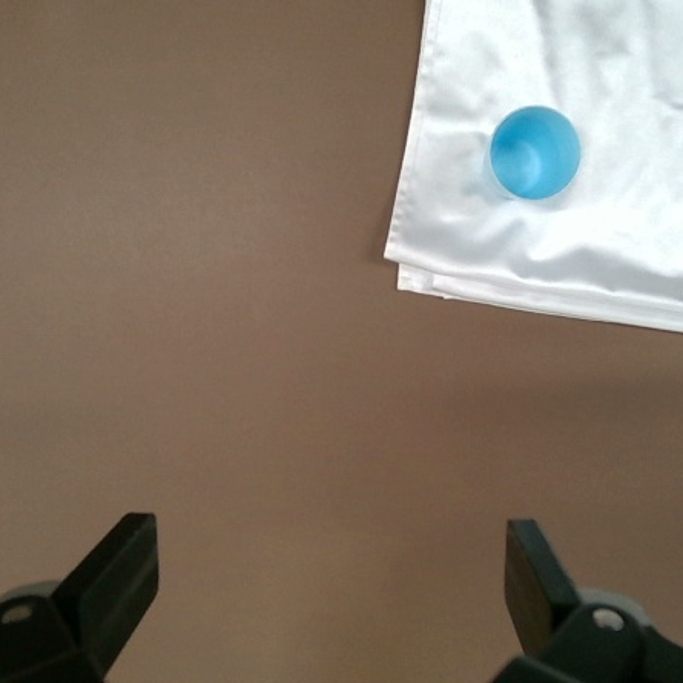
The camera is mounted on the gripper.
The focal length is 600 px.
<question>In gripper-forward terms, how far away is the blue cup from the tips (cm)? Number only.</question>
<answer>33.5</answer>
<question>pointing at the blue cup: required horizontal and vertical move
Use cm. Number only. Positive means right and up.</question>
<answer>(14.4, 17.1)</answer>
